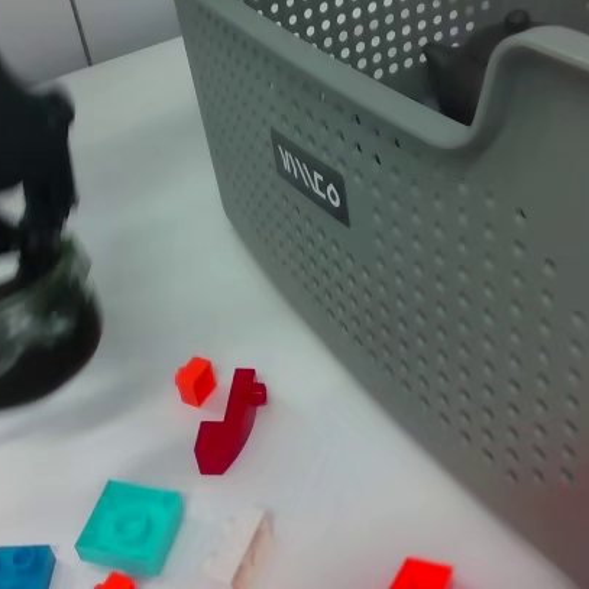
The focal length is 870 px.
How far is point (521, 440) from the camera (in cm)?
26.8
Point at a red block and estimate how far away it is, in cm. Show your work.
Location: (220, 440)
Opposite edges: (200, 470), (257, 382)
Apparent size = √((257 − 200)² + (470 − 382)²) = 105 px
Physical size ≈ 4.6 cm
Distance = focal length × physical size / apparent size = 870 × 4.6 / 105 = 38.1 cm
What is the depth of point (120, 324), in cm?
44.6
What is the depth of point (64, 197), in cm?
36.0
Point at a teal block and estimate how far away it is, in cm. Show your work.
Location: (130, 531)
Opposite edges: (92, 515), (174, 539)
Apparent size = √((174 − 92)² + (539 − 515)²) = 85 px
Physical size ≈ 3.4 cm
Distance = focal length × physical size / apparent size = 870 × 3.4 / 85 = 34.8 cm
